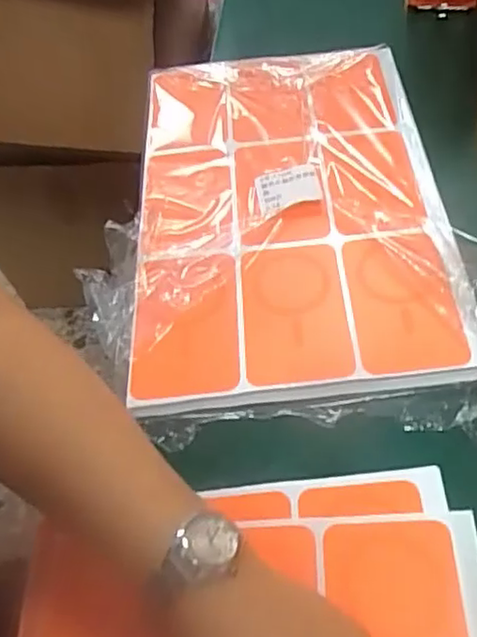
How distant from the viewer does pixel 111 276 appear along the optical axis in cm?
48.0

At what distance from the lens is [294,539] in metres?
0.363

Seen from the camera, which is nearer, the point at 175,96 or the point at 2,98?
the point at 175,96

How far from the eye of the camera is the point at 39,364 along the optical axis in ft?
1.203

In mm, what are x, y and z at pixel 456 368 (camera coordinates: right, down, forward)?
(139, 32, 398)

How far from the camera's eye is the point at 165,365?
41.8 cm

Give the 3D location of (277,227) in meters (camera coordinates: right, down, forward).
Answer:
(0.029, -0.069, 0.471)

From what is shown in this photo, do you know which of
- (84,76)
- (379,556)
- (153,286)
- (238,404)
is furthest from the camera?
(84,76)

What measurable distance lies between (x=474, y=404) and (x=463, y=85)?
1.509 ft

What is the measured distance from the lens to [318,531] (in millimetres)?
363

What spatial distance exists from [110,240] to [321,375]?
199 millimetres

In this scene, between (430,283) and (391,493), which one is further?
(430,283)

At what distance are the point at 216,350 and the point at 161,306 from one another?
5.4cm

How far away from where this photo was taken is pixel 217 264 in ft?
1.489

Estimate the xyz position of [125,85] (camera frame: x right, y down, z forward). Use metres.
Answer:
(-0.143, -0.292, 0.777)

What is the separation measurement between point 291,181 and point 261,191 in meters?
0.025

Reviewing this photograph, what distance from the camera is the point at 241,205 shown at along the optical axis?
1.592 feet

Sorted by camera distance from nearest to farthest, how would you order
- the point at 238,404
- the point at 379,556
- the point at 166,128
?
the point at 379,556 → the point at 238,404 → the point at 166,128

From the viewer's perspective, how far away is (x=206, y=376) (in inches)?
16.15

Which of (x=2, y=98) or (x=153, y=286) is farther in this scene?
(x=2, y=98)

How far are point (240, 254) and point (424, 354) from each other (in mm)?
149

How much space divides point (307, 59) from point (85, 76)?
1.106 feet

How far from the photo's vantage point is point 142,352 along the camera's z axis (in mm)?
424
